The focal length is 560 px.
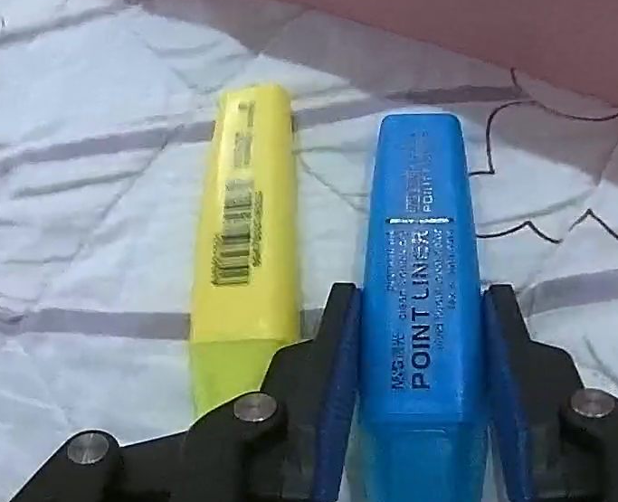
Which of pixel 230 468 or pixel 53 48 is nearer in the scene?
pixel 230 468

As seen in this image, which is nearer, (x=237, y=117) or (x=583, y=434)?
(x=583, y=434)

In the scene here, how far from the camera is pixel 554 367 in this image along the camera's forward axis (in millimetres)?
87

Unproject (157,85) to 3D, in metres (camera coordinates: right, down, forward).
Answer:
(-0.053, -0.053, 0.178)

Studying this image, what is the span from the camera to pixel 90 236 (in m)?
0.16

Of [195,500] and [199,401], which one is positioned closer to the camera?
[195,500]

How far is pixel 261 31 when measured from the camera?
0.17m

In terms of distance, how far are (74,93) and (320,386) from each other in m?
0.15

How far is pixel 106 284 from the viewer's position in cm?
15.5

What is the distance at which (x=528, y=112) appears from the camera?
137 mm

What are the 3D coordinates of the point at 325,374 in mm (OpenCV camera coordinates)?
(2, 21, 91)

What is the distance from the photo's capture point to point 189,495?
68mm

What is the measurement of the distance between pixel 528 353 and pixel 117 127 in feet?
0.47

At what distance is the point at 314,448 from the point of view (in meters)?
0.08

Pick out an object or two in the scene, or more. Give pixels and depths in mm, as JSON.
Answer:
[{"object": "blue highlighter", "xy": [424, 268], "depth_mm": 115}, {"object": "yellow highlighter", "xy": [245, 232], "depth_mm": 134}]

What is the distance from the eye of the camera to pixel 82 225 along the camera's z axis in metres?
0.17

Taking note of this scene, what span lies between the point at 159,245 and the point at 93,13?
118mm

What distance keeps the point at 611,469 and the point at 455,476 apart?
0.134 ft
